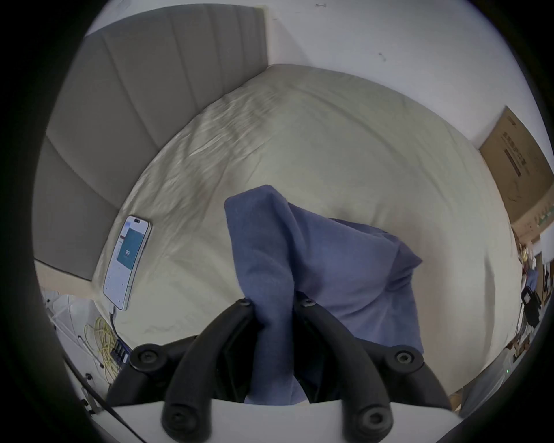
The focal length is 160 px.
Query: What depth would a depth sensor at the camera report for pixel (186, 308), in centimeters?
Result: 16.3
Query: What distance is pixel (255, 122) from the camera at, in centimeters?
Result: 31.2
Query: Checking: how far is pixel (398, 213) from pixel (376, 232), in centimeters?
Result: 6.7
Query: With pixel (376, 232) as zero, what's the depth of pixel (406, 193), in centimeters?
Result: 3.6
Query: Which sits in front relative to the camera, pixel (398, 213) or pixel (333, 84)?
Result: pixel (398, 213)
Query: I'm checking: pixel (320, 210) further than 10 centimeters from the camera?
Result: yes
Query: How far from pixel (406, 193) is pixel (186, 308), in centimeters?
Result: 38.3
